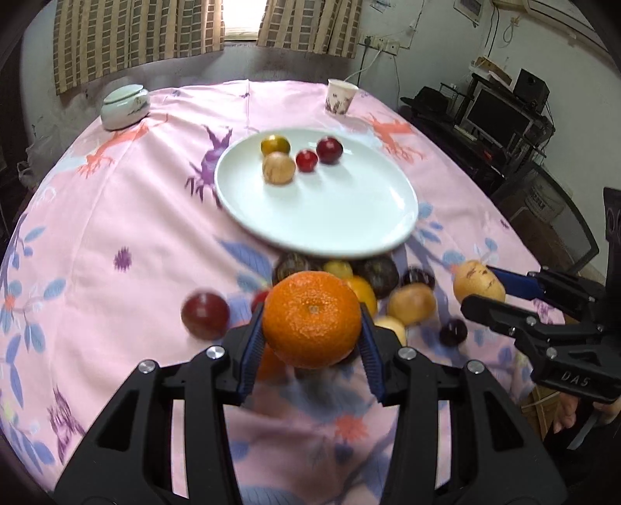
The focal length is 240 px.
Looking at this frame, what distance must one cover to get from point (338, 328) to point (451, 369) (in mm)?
49

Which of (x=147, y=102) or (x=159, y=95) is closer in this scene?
(x=147, y=102)

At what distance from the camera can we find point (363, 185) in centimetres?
32.8

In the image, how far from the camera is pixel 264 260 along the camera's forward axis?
0.227 m

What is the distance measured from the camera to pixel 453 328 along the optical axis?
190 millimetres

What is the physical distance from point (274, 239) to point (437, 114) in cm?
132.1

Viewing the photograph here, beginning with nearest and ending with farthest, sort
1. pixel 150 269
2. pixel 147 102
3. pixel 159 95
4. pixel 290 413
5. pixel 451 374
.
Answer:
pixel 451 374 < pixel 290 413 < pixel 150 269 < pixel 147 102 < pixel 159 95

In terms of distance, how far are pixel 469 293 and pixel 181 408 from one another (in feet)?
0.710

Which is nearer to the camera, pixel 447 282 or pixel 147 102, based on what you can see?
pixel 447 282

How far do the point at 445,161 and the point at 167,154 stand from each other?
551mm

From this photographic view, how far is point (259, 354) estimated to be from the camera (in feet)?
0.302

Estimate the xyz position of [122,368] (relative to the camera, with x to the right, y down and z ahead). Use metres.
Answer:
(-0.156, 0.100, 0.131)

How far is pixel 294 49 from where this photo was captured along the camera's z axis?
773 mm

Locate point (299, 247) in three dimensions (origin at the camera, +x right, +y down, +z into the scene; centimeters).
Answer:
(-0.9, 0.1, 20.1)

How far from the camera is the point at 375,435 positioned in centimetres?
13.1

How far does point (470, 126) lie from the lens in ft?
3.871

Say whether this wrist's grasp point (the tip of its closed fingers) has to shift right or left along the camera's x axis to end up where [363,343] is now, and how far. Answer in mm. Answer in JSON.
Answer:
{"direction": "right", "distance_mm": 23}

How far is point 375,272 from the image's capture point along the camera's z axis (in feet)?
0.711

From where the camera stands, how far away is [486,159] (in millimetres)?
797

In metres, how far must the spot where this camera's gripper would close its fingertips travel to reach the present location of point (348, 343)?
0.041

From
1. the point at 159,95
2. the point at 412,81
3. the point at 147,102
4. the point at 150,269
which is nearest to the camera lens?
the point at 150,269

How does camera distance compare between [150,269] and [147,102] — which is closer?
[150,269]

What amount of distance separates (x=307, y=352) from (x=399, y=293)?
0.130 metres

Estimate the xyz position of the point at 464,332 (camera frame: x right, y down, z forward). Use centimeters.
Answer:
(15.2, 8.4, 18.8)

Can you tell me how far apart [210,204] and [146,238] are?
8.5 centimetres

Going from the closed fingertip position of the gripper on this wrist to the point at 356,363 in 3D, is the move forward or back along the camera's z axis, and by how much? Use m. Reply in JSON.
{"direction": "forward", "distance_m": 0.047}

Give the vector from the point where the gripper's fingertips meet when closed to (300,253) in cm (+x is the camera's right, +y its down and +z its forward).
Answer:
(-0.8, -2.9, 7.5)
